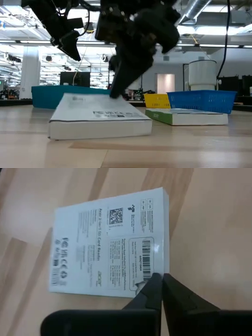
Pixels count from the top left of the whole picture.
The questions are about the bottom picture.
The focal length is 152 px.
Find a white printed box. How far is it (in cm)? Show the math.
Pixel: (109, 244)
Edge pixels: (108, 198), (108, 295)
Span in pixels = 295 − 198 = 97 px
True span ≈ 8.2 cm
Distance = focal length × true span ÷ span in pixels = 152 × 8.2 ÷ 97 = 12.8 cm
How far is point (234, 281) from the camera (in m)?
0.131
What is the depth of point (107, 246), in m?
0.125
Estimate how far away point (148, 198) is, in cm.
11.7
